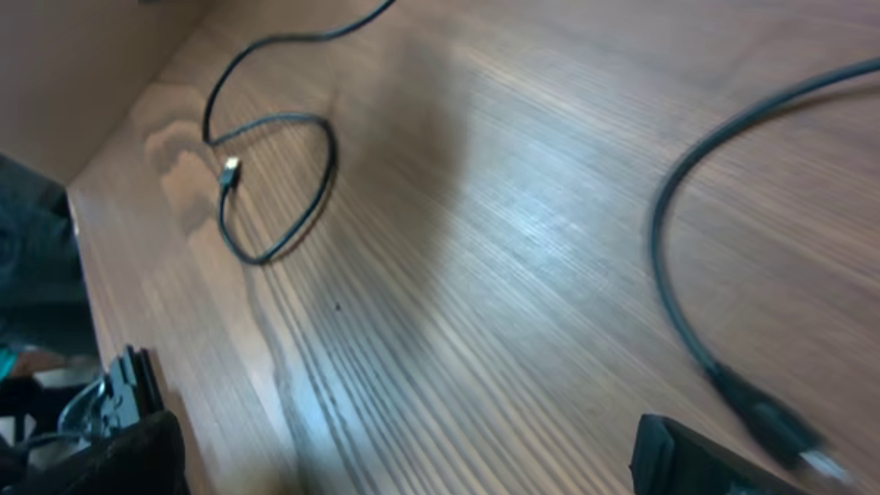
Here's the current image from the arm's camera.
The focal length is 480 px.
| gripper advance to level with the small plug at (229, 178) | 359 millimetres. |
| sideways offset of the small plug at (229, 178) from fingertips | Left: 174 millimetres. |
